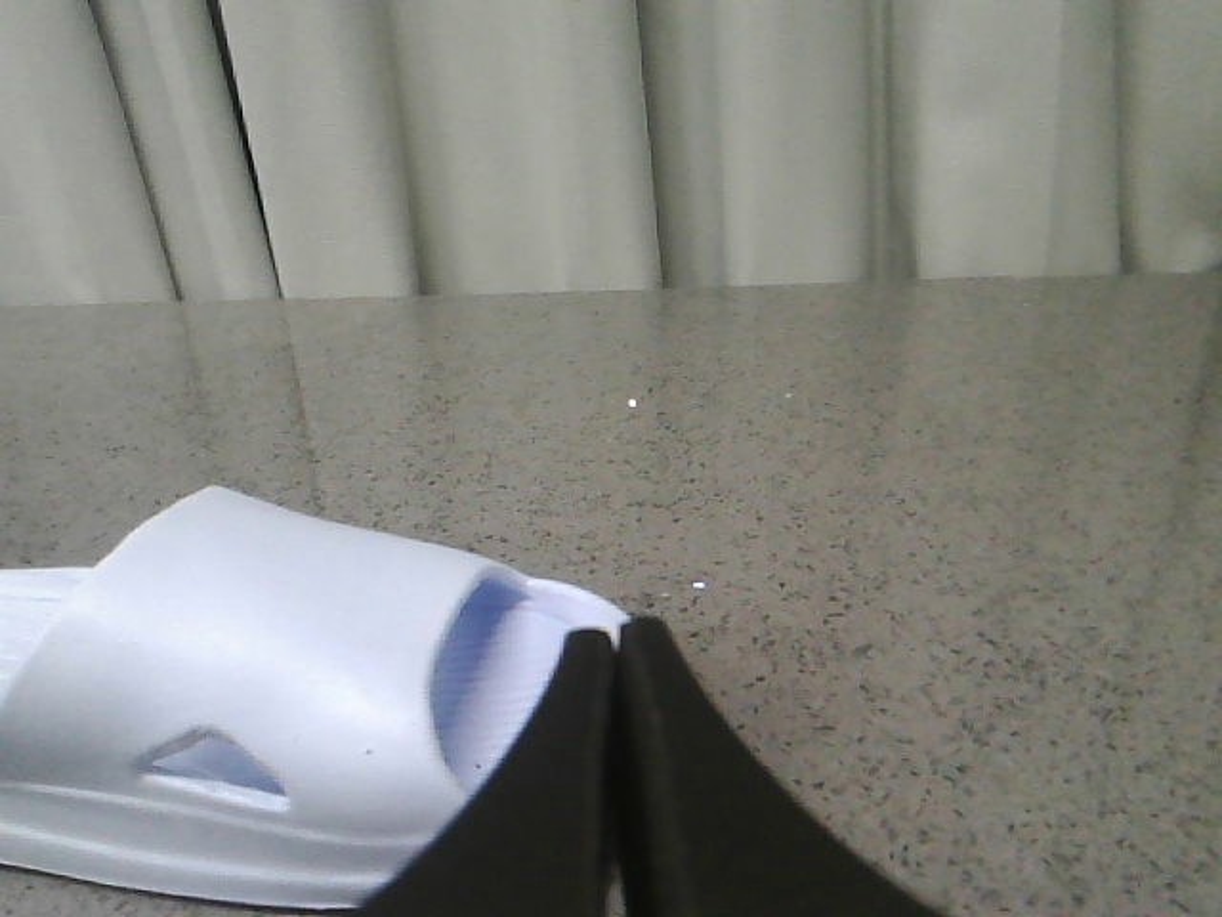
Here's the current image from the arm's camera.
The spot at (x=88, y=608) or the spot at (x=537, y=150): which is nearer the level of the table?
It's the spot at (x=88, y=608).
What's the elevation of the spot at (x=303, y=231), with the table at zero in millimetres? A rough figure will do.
It's 46 millimeters up.
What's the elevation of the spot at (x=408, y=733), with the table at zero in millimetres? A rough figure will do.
Its height is 37 millimeters.
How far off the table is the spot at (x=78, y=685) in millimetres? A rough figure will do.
It's 48 millimeters up.
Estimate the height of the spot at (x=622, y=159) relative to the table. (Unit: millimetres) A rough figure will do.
Its height is 83 millimeters.
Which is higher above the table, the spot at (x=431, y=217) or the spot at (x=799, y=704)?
The spot at (x=431, y=217) is higher.
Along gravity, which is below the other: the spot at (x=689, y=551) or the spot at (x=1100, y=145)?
The spot at (x=689, y=551) is lower.
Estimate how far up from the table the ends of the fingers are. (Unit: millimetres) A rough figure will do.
The drop is 86 millimeters.
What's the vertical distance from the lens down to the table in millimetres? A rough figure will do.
The camera is at 163 millimeters.
